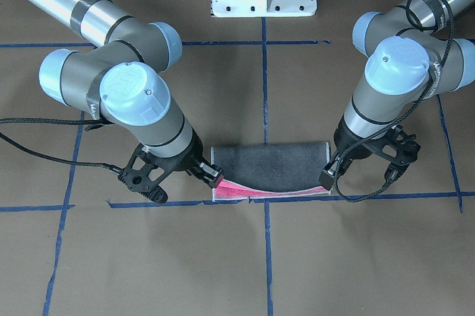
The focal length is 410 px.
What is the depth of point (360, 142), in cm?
64.3
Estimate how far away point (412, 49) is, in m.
0.547
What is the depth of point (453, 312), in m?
0.757
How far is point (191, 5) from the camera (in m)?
1.028
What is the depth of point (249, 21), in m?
1.020
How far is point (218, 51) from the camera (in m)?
0.975
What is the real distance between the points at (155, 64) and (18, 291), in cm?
49.2
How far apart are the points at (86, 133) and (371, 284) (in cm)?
66.7
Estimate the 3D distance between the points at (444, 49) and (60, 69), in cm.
53.5
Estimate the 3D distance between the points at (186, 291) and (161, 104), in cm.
39.2
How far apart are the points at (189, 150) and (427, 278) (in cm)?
50.5
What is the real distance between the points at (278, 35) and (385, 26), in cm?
38.9
